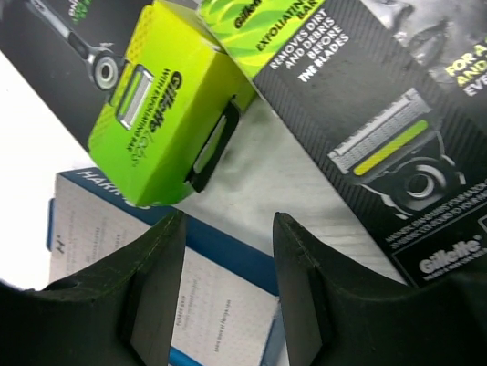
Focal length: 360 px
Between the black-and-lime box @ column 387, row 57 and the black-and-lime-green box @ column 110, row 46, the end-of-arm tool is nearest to the black-and-lime box.
